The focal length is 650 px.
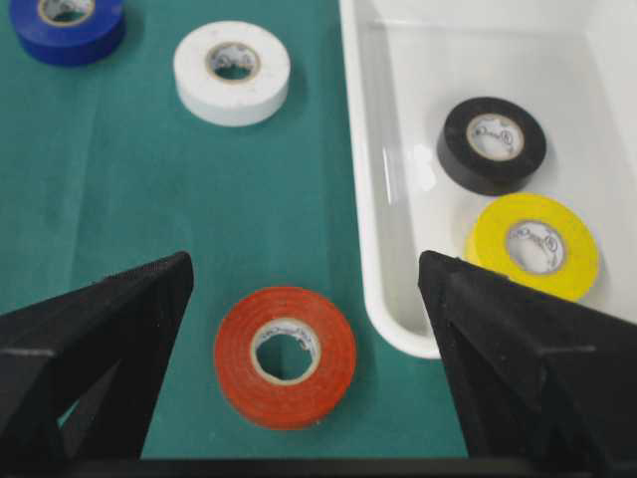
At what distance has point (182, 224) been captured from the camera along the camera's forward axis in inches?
15.01

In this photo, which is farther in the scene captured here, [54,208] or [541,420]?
[54,208]

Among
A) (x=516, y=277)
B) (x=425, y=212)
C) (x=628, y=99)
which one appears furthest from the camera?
(x=628, y=99)

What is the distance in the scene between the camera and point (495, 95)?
0.455 m

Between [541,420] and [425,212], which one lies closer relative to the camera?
[541,420]

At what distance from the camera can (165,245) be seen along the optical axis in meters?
0.373

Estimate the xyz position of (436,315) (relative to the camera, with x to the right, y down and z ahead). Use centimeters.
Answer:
(2.6, 1.4, 14.0)

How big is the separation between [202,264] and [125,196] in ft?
0.213

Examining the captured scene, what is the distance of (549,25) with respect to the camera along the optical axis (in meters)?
0.485

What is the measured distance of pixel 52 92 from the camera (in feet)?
1.371

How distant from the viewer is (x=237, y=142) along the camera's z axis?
413 millimetres

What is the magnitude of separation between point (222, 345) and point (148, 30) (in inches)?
9.65

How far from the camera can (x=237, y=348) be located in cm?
33.1

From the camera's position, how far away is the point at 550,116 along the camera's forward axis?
0.451 m

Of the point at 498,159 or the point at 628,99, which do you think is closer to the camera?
the point at 498,159

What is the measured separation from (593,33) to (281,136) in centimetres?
25.6

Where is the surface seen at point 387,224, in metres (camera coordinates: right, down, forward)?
(0.044, -0.015, 0.391)

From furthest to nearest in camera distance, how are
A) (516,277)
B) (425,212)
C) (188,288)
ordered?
(425,212), (516,277), (188,288)

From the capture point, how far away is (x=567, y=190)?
421mm

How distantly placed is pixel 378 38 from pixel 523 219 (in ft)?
0.577

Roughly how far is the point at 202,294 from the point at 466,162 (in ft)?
0.587

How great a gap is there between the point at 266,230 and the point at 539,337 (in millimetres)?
298

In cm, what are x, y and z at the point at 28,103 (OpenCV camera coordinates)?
(-18.2, -9.3, 41.2)
